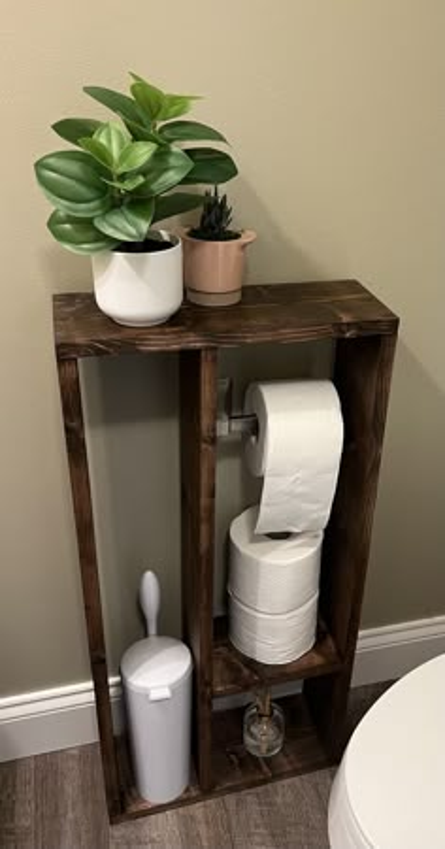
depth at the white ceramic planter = 1.20m
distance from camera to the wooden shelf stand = 1.38m
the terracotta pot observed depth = 1.29m
